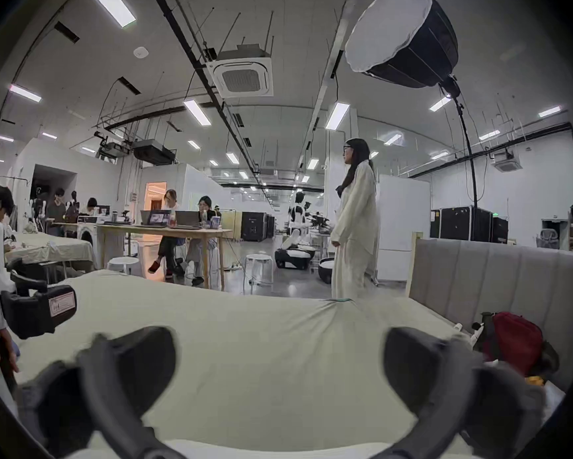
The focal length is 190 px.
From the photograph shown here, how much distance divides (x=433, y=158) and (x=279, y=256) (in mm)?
7668

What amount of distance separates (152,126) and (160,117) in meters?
0.536

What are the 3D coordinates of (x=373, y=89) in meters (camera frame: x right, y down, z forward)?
(2.455, -3.957, 4.003)

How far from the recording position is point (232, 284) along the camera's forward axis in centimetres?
242.3

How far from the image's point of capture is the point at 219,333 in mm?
521

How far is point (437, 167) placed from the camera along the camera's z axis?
18.102 feet

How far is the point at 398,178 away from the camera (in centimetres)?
267.0

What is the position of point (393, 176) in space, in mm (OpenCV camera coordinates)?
(1745, -867, 2686)

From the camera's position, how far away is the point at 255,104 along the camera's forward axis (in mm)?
5490

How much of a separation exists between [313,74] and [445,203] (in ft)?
19.869

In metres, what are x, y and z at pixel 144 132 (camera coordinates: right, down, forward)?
(-5.452, -3.850, 5.297)

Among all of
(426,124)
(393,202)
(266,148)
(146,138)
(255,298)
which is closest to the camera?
(255,298)

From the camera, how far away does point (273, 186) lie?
25.130ft

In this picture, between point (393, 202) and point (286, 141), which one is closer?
point (393, 202)

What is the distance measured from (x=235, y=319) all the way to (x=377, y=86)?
5.983m

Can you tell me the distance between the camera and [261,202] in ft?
25.539

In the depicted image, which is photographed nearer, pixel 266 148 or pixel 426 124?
pixel 426 124

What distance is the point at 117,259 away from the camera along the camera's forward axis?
4.050ft

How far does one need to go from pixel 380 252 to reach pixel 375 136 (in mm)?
5505

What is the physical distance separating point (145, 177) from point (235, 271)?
636.7 centimetres

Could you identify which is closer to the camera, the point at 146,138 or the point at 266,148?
the point at 146,138

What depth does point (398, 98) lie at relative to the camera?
4.038 m

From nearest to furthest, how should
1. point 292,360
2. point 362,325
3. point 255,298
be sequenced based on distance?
point 292,360
point 362,325
point 255,298
